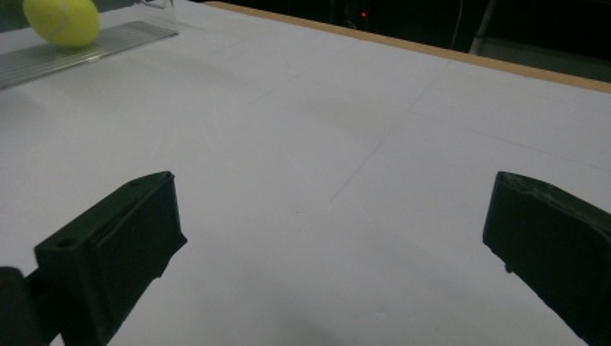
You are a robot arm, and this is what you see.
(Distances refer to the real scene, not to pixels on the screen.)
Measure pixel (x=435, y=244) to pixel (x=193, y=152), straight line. 16.7 centimeters.
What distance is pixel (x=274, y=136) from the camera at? 23.9 centimeters.
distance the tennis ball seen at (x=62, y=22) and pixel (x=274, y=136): 27.2 centimeters.
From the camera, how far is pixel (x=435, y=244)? 16.6 centimeters.
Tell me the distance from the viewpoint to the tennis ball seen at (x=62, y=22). 32.1 centimeters.
